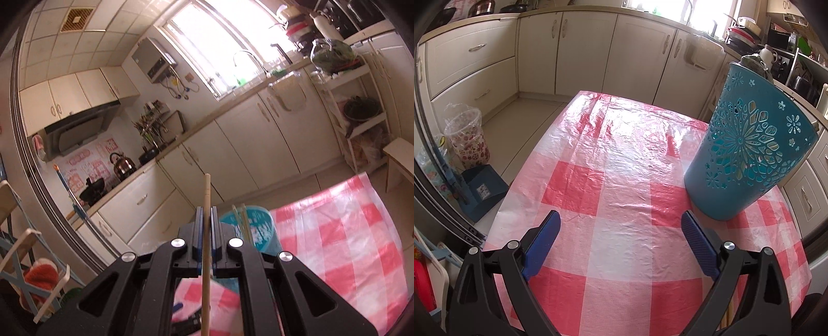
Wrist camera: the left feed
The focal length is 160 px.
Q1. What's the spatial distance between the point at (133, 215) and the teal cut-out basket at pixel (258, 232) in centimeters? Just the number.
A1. 114.5

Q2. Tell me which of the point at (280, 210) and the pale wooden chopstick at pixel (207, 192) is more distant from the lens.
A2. point at (280, 210)

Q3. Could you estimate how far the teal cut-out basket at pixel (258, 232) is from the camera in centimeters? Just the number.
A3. 24.0

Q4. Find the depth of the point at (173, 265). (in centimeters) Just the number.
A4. 6.6

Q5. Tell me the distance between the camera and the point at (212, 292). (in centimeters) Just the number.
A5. 29.3

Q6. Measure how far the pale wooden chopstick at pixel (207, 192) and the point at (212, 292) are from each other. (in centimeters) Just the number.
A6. 30.0

